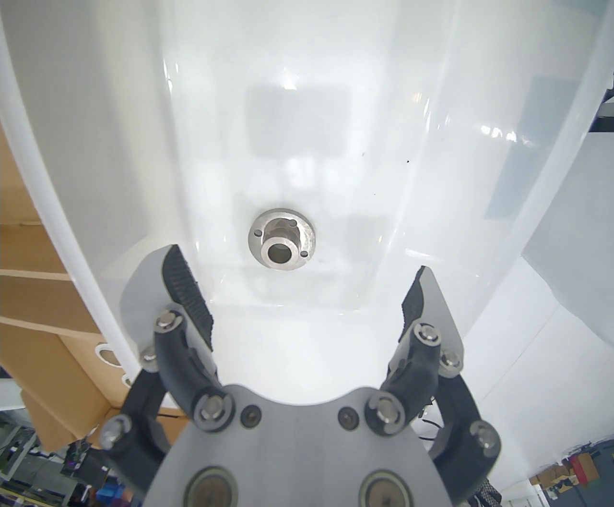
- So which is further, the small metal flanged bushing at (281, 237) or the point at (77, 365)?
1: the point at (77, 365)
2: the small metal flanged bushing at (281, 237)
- 1
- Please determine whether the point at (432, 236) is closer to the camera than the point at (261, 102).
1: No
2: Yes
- 1
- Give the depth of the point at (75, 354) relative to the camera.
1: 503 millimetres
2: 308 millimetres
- 2
